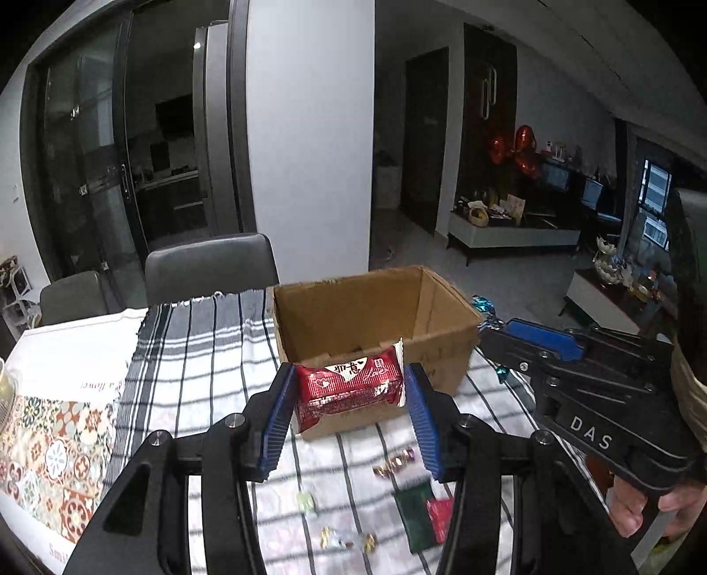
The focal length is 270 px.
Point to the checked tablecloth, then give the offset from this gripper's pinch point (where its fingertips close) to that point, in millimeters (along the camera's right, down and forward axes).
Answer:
(199, 354), offset (-283, 66, 318)

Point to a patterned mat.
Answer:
[49,447]

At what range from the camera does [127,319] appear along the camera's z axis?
1.703 feet

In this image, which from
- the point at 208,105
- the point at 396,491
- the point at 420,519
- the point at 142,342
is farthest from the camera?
the point at 208,105

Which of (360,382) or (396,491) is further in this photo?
(396,491)

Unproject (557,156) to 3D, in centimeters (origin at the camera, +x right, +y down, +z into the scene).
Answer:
(238.8, -166.3, 210.2)

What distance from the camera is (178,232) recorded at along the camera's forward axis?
9.202 ft

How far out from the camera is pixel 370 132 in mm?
1146

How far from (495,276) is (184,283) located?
2309 mm

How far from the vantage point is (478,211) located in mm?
2076

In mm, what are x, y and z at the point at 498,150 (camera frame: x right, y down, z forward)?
(1372, -1398, 1963)

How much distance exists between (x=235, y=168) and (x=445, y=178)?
205.6cm

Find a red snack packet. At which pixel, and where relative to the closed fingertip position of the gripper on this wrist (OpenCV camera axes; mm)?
(349, 389), offset (0, 4, -15)

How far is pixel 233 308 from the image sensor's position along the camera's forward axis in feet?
1.850

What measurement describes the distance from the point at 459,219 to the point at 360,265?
1.251m

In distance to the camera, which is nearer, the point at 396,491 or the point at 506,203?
the point at 396,491

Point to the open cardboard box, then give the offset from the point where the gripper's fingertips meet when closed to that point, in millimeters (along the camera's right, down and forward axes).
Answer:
[435, 354], offset (97, 26, 163)

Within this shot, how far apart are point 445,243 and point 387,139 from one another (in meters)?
1.666

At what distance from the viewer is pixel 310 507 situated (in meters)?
0.247

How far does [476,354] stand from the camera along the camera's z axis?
1.496ft

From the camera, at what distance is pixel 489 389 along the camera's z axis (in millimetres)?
389
